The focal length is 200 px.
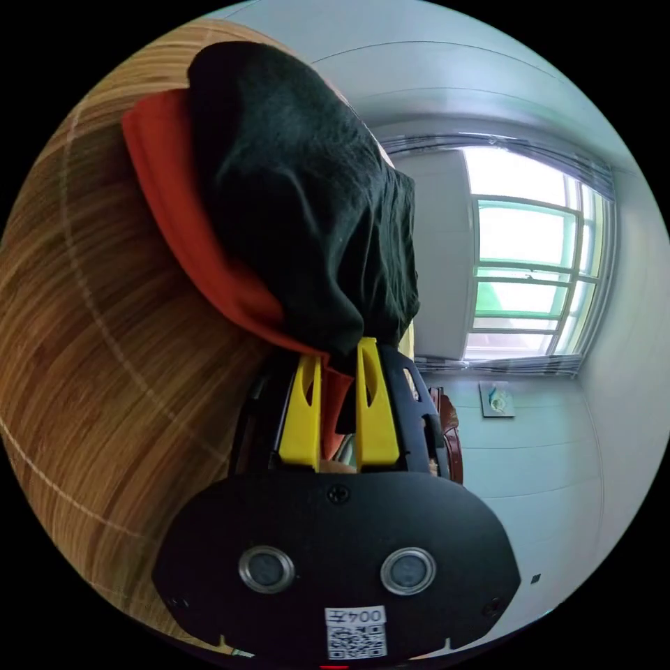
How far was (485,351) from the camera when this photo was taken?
2.125 m

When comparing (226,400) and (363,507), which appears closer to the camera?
(363,507)

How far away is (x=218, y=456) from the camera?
0.238 ft

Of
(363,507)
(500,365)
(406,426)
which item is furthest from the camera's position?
(500,365)

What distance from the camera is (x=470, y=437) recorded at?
5.602 ft

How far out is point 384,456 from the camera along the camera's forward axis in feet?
0.202

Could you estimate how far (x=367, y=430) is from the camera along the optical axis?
0.228 feet

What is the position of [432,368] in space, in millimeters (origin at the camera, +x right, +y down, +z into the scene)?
(1206, 323, 2286)

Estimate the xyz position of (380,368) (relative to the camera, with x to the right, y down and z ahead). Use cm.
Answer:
(2.2, 1.3, 9.7)

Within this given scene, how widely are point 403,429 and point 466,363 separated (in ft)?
8.639

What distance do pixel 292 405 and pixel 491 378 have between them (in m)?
2.816

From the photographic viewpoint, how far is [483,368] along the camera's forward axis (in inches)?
80.42

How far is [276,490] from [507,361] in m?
2.776

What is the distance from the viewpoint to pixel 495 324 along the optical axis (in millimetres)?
1809

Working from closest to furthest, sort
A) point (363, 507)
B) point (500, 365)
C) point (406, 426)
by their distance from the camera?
point (363, 507)
point (406, 426)
point (500, 365)

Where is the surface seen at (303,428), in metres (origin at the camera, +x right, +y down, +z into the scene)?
(-0.012, 0.033, 0.070)

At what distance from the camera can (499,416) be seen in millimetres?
1673

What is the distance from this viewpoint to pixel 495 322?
1795 mm

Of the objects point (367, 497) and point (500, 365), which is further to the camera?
point (500, 365)

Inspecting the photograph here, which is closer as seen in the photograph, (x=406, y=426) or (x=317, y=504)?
(x=317, y=504)

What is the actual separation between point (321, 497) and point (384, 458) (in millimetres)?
27
